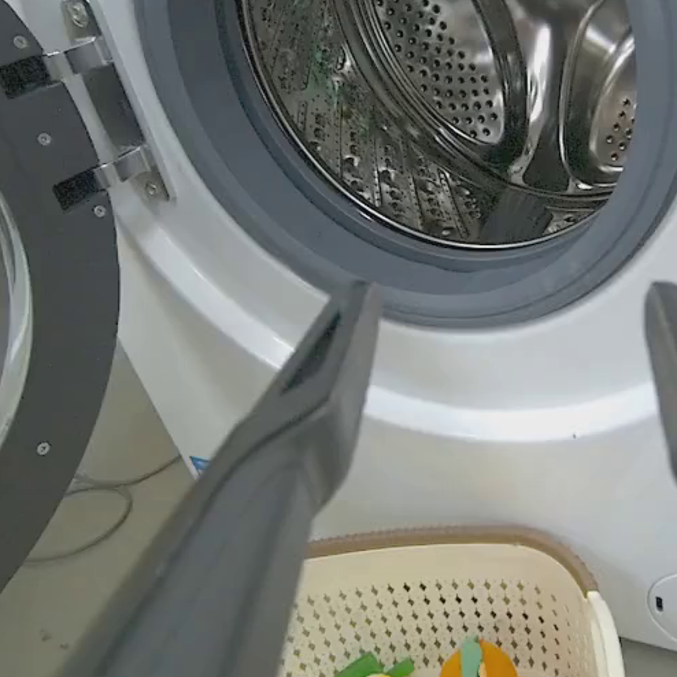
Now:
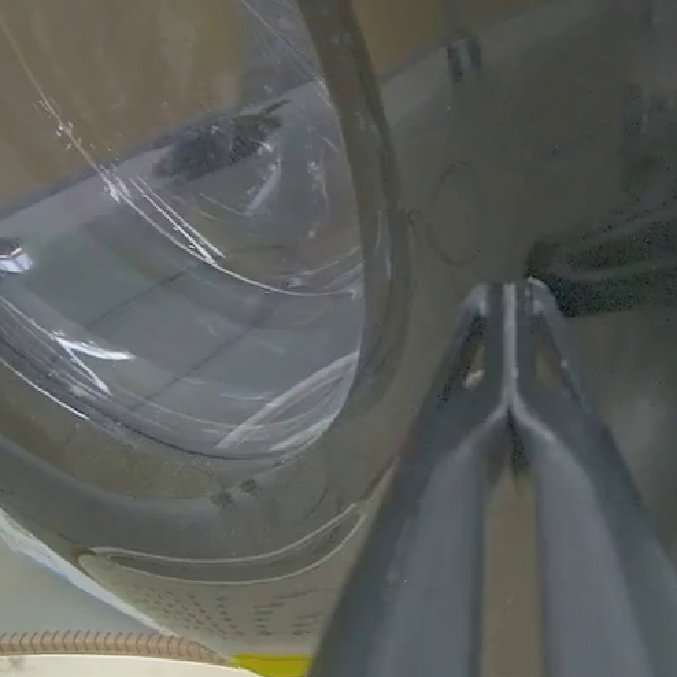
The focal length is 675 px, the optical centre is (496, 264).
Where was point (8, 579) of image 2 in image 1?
hidden
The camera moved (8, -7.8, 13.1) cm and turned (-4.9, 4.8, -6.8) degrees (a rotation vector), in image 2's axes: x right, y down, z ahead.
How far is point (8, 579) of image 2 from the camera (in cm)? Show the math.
Match in image 1: hidden, so can't triangulate
Depth by eye: about 58.3 cm
